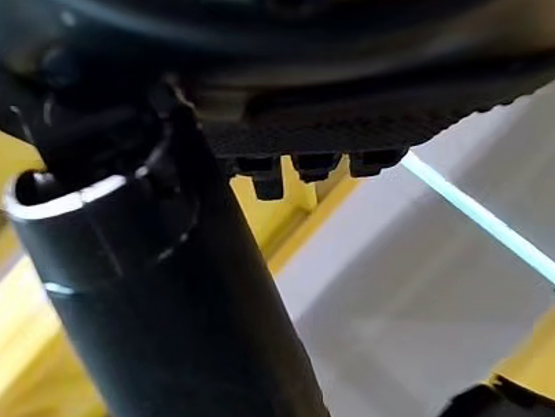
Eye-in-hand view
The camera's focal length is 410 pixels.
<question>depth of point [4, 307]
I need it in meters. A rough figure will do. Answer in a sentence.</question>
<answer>From the viewpoint of this photo, point [4, 307] is 0.18 meters away.</answer>
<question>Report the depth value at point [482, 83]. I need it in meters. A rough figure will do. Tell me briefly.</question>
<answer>Along the camera's viewing axis, point [482, 83] is 0.06 meters out.</answer>
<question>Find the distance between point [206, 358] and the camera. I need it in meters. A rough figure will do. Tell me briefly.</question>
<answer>The depth of point [206, 358] is 0.06 meters.</answer>
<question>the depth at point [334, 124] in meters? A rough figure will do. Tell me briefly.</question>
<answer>The camera's distance to point [334, 124] comes out to 0.07 meters.</answer>
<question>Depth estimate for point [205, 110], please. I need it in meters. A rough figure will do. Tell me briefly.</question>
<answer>Along the camera's viewing axis, point [205, 110] is 0.06 meters out.</answer>
